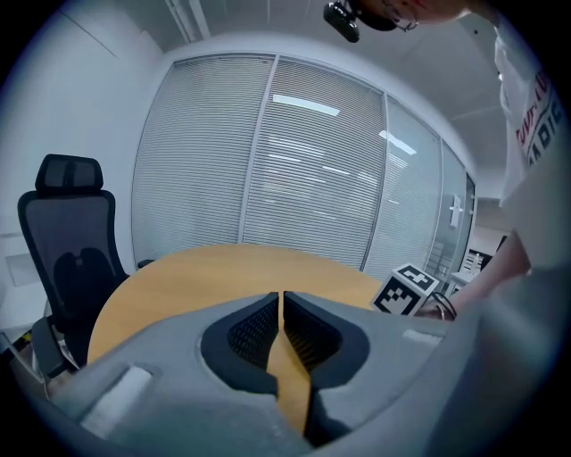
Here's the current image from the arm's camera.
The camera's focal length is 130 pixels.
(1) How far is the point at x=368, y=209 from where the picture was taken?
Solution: About 103.8 centimeters.
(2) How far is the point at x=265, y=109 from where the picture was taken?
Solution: About 81.5 centimeters.
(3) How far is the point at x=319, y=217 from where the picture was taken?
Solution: About 100.3 centimeters.
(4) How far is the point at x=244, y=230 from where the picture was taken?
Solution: About 95.5 centimeters.
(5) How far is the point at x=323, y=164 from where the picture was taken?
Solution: About 93.6 centimeters.
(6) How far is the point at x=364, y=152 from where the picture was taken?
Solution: About 94.9 centimeters.
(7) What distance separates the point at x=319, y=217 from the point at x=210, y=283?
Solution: Straight line: 83.8 centimeters.
